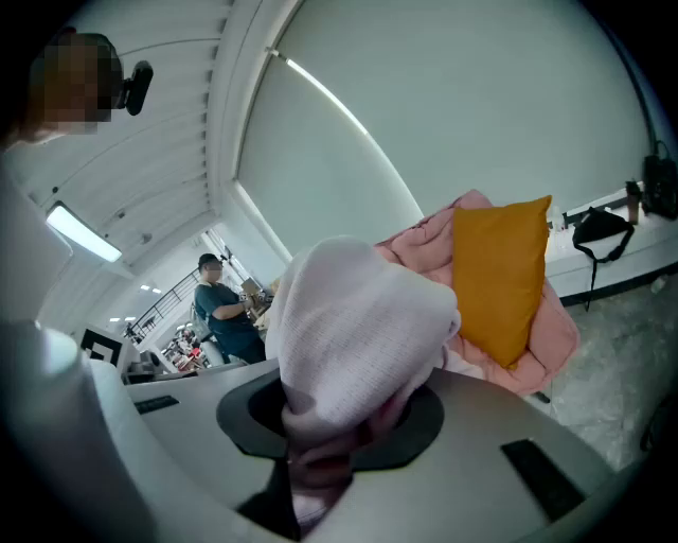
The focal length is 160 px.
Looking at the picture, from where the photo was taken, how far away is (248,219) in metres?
1.973

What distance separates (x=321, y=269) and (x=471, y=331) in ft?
2.273

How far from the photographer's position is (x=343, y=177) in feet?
3.759

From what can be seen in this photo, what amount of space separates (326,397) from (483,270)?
65.0 cm

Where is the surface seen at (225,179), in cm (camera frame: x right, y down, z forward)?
(-156.5, -126.8, 178.8)

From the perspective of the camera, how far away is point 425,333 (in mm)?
61

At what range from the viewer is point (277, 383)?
0.067 meters

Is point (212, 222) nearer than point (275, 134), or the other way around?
point (275, 134)

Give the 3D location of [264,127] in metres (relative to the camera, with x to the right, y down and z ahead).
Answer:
(-0.707, -1.386, 1.164)

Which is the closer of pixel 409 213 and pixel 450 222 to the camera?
pixel 450 222

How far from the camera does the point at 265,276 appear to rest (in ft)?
9.301

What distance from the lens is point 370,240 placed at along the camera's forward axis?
54.31 inches

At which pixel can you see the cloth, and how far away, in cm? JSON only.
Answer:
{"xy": [354, 339], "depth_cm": 6.7}

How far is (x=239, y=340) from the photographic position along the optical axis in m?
1.264

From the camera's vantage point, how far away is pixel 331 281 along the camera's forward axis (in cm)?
8.2

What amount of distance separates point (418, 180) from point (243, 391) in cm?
113.3

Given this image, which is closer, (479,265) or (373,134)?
(479,265)

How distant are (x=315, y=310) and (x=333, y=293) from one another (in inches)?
0.48
